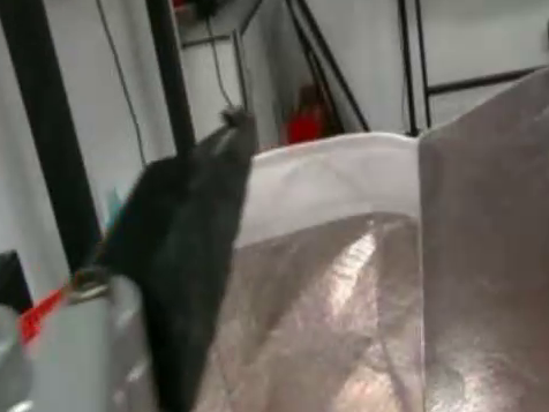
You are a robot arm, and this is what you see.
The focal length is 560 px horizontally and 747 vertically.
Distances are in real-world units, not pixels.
How far is it from point (376,124) over to point (346,315)?
Approx. 2.684 m.
How far is it from point (416,262) over to point (410,321)?
Approx. 0.028 m.
How far is it from point (539,151) over to point (383,274)?
Approx. 0.085 m.
Going by depth from the camera, is point (376,124) the nearer one relative to point (416,262)? Yes or no?
No.
Along the viewing direction, how far away is point (383,274)?
Approx. 0.269 m.
